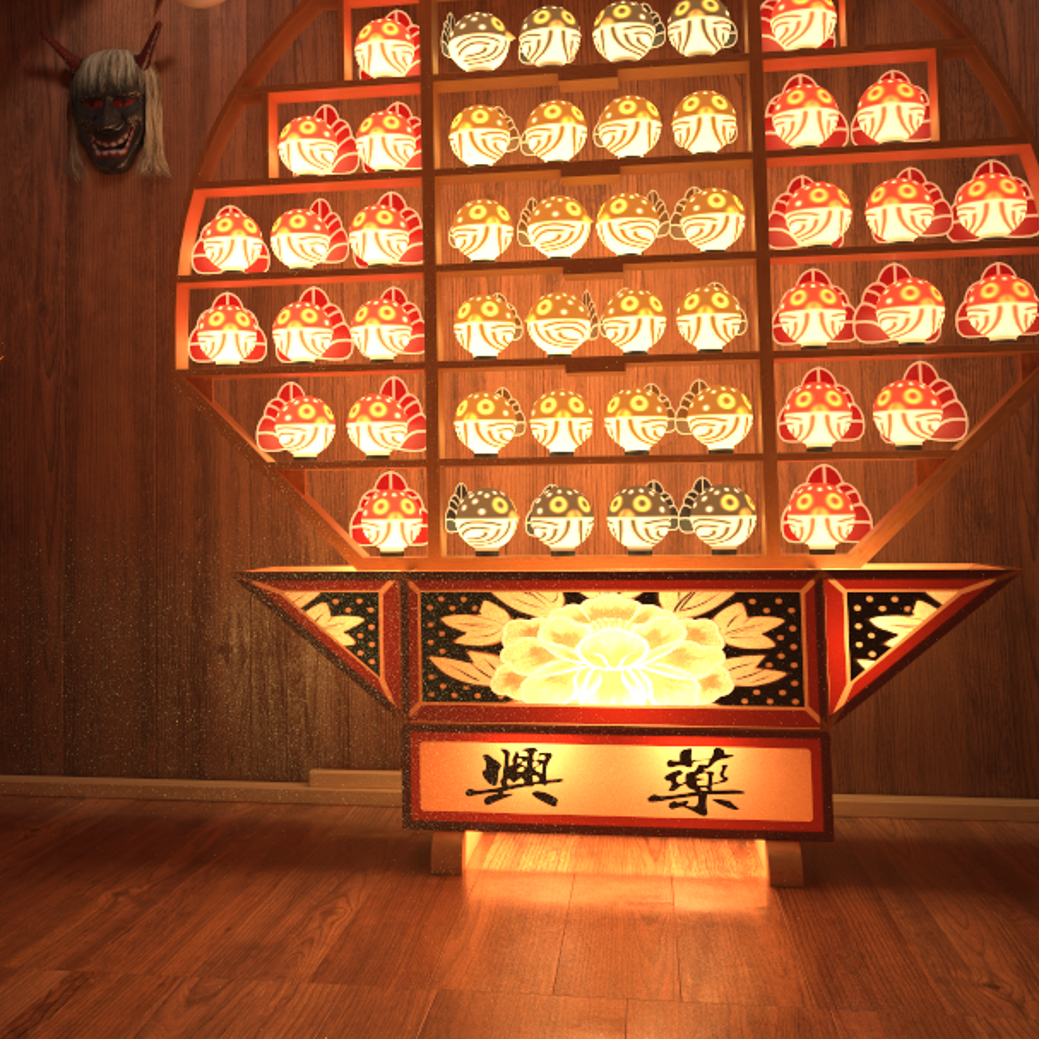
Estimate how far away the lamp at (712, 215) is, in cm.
336.6
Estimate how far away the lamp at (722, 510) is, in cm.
331.0
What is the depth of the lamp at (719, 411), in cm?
332.6
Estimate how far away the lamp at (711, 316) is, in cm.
334.8
